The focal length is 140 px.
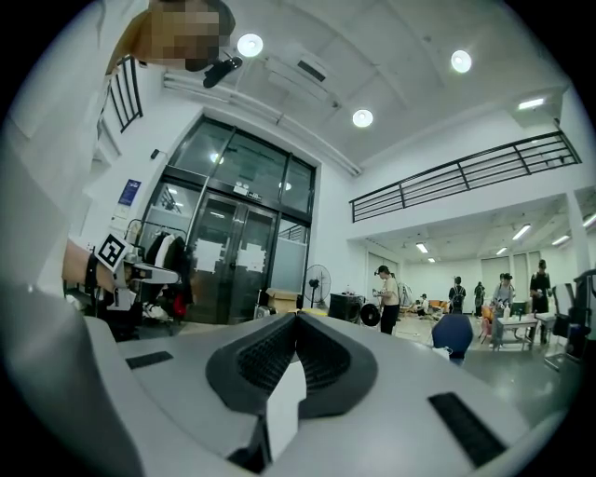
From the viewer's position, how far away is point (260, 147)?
331.4 centimetres

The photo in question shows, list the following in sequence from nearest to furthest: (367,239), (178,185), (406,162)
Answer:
(178,185) → (406,162) → (367,239)

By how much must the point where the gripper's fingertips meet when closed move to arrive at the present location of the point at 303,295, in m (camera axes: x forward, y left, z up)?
(3.177, -0.127, -1.211)

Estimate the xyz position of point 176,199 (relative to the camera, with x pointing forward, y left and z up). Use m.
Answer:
(2.114, 2.319, 0.838)

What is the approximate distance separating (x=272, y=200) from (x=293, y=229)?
35.76 inches

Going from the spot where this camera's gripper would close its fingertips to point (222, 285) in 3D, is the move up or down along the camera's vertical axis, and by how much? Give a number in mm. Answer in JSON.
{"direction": "down", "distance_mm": 729}

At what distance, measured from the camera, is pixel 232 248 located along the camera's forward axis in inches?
102.35

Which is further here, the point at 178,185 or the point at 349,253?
the point at 349,253

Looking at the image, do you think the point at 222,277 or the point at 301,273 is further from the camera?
the point at 301,273

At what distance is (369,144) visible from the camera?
12.835 feet

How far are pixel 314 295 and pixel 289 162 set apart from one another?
3.630 meters

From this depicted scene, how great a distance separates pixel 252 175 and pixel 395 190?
368.1cm

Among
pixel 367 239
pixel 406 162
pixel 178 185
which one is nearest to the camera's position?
pixel 178 185

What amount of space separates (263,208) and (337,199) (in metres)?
2.318

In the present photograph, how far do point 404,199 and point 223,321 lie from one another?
4.858 metres

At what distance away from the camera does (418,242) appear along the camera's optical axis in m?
3.454

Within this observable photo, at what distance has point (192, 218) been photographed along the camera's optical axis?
87.17 inches

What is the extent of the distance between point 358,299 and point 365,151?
4789 millimetres

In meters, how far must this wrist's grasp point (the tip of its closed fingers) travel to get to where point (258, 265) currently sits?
2.881

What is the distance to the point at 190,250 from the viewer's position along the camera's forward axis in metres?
2.160

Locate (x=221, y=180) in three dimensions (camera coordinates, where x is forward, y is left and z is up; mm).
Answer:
(2663, 1666, 1374)

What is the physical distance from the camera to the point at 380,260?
519.3 cm

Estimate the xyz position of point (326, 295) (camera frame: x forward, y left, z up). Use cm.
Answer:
(310.3, -65.3, -120.6)

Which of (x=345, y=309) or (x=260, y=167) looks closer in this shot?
(x=345, y=309)

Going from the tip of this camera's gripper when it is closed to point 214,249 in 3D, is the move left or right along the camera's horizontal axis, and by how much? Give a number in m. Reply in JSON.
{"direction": "left", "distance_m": 1.564}

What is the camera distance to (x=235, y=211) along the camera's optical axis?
2.718m

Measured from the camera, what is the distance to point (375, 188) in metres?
3.748
